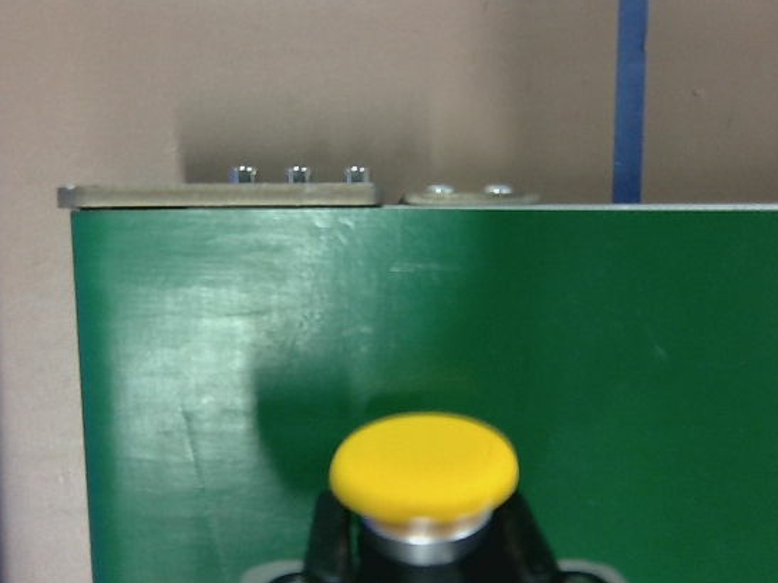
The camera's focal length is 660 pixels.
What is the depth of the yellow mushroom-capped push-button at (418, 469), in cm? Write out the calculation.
Actual span ≈ 4.0 cm
Opposite edges: (330, 474), (517, 464)
Span in the image = √((517 - 330)² + (474 - 464)²) = 187 px
Distance from the camera = focal length × actual span / span in the image = 660 × 4.0 / 187 = 14.1 cm
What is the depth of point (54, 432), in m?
0.24
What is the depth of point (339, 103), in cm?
22.6
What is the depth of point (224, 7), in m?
0.22
